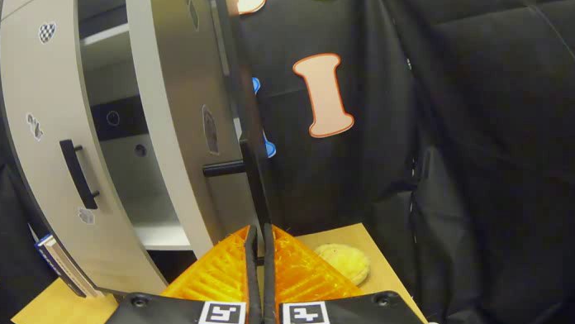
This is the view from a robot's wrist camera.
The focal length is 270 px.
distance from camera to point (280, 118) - 87.7 centimetres.
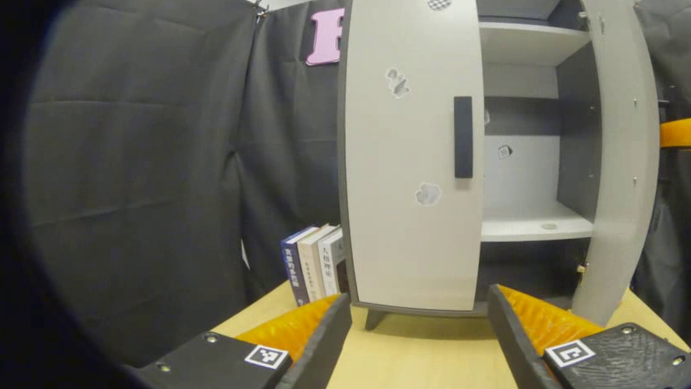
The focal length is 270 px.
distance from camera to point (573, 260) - 44.5 centimetres.
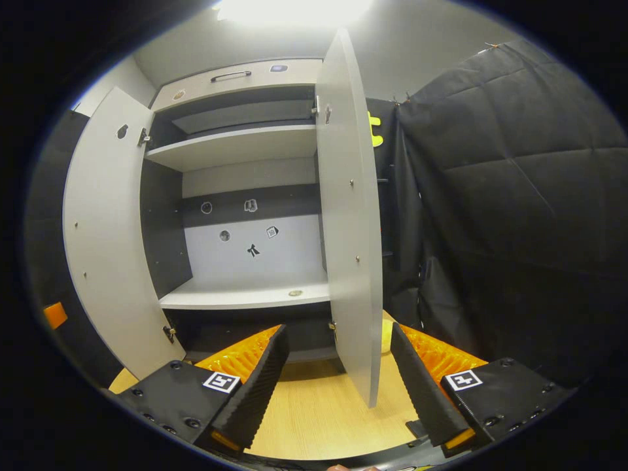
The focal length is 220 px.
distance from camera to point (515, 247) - 41.7 centimetres.
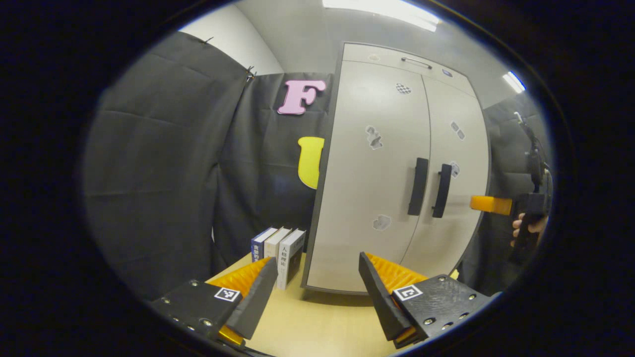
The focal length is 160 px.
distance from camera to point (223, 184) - 92.1 centimetres.
